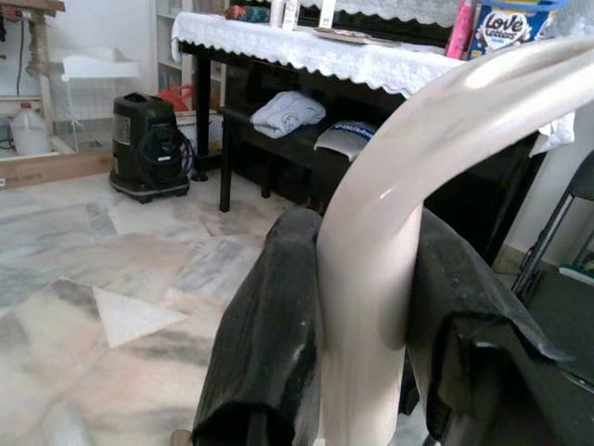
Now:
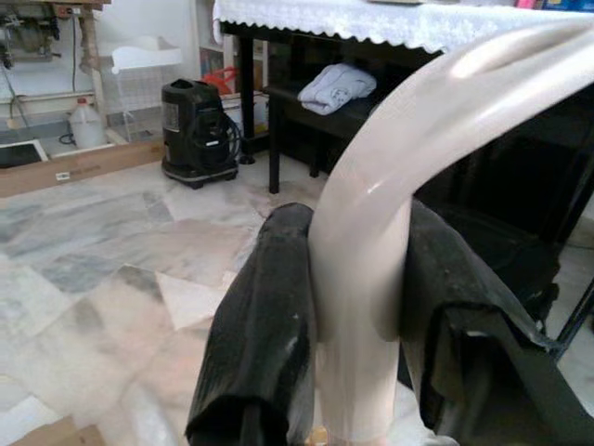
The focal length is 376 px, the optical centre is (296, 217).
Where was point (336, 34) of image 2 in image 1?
[289, 64]
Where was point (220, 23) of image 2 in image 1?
[178, 42]
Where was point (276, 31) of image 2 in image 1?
[233, 55]
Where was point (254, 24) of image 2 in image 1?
[212, 47]
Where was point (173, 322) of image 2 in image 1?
[108, 340]
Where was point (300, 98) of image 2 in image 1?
[252, 120]
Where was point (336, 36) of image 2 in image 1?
[289, 66]
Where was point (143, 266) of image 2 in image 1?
[80, 280]
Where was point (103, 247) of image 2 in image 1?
[37, 259]
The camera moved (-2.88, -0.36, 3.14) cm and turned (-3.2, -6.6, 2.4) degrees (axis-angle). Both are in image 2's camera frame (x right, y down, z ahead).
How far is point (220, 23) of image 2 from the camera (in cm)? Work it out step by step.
Match in image 1: (178, 42)
Lens distortion: small
Corrected for the turn = (178, 42) rotated by (3.2, 6.6, -2.4) degrees = (214, 26)
Shift in x = 214 − 220 = -6 px, too small to triangulate
Estimated depth ≈ 152.6 cm
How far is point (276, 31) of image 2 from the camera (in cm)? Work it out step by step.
Match in image 1: (233, 55)
Lens distortion: small
Corrected for the turn = (233, 55) rotated by (3.2, 6.6, -2.4) degrees = (269, 34)
Shift in x = 269 − 276 = -7 px, too small to triangulate
Estimated depth ≈ 136.5 cm
